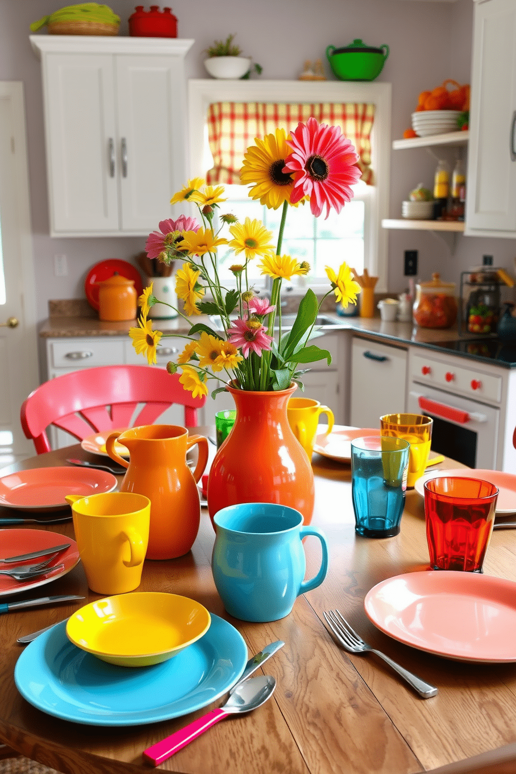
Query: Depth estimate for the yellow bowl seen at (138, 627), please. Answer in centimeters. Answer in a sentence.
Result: The camera is separated from the yellow bowl seen at (138, 627) by 139.4cm.
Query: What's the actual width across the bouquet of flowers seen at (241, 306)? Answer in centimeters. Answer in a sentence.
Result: Edge to edge, the bouquet of flowers seen at (241, 306) spans 28.7cm.
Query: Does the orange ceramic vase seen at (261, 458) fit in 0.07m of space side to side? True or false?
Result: False
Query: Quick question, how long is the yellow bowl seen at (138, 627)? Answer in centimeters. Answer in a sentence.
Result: Based on the photo, the length of the yellow bowl seen at (138, 627) is estimated at 17.7cm.
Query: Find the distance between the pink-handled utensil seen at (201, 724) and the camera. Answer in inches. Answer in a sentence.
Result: Along the camera's viewing axis, the pink-handled utensil seen at (201, 724) is 48.8in out.
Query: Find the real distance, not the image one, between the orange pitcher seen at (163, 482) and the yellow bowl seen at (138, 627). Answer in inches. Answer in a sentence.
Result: In the real scene, the orange pitcher seen at (163, 482) and the yellow bowl seen at (138, 627) are separated by 10.8in, point to point.
